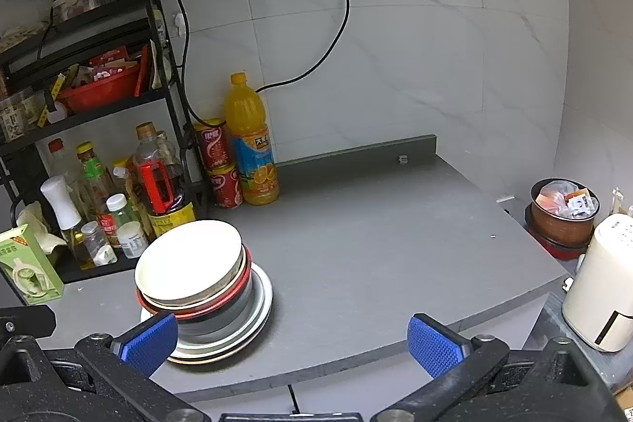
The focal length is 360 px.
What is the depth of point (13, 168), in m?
0.608
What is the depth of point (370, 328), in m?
0.463
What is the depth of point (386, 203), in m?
0.692
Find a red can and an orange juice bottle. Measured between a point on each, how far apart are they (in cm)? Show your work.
Red can: at (227, 188), depth ≈ 72.9 cm
Orange juice bottle: at (245, 112), depth ≈ 63.4 cm
Offset across the image ≈ 13.9 cm
Depth offset = 72.9 - 63.4 = 9.5 cm
Total distance = √(offset across the image² + depth offset²) = √(13.9² + 9.5²) = 16.8 cm
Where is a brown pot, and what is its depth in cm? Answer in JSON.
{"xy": [574, 233], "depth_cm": 70.7}
